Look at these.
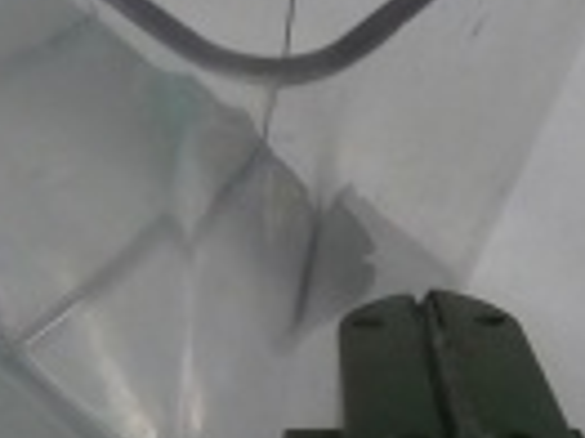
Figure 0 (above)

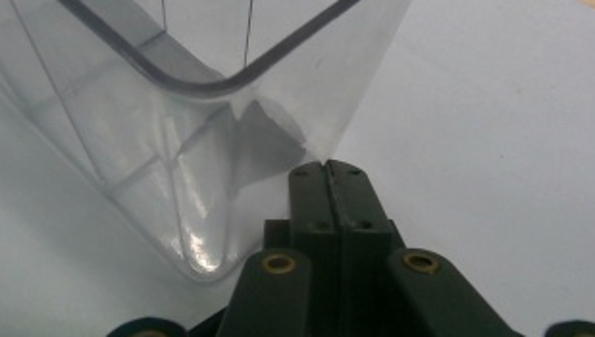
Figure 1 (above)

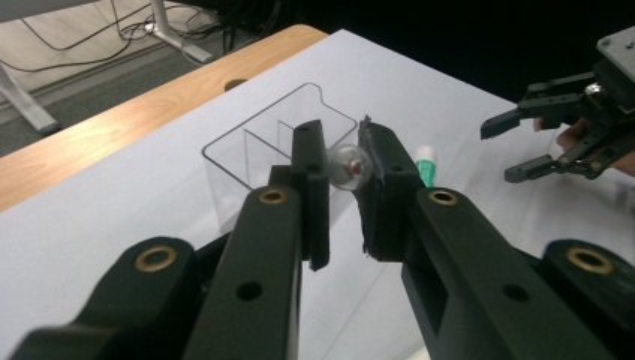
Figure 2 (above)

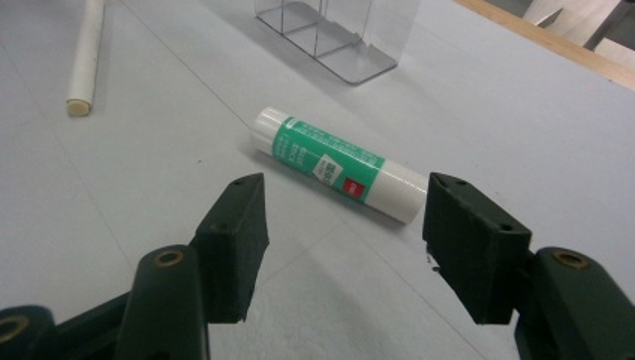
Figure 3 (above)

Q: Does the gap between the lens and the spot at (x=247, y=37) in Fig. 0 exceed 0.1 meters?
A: yep
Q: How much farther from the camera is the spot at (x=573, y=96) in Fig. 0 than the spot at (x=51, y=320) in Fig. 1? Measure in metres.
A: 0.07 meters
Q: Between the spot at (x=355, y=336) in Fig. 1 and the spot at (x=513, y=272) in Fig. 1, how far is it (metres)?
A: 0.09 meters
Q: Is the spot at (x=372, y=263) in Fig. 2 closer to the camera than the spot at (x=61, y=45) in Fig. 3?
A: nope
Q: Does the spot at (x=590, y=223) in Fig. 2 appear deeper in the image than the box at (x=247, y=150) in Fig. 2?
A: yep
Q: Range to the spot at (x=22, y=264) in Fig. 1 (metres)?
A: 0.11 meters
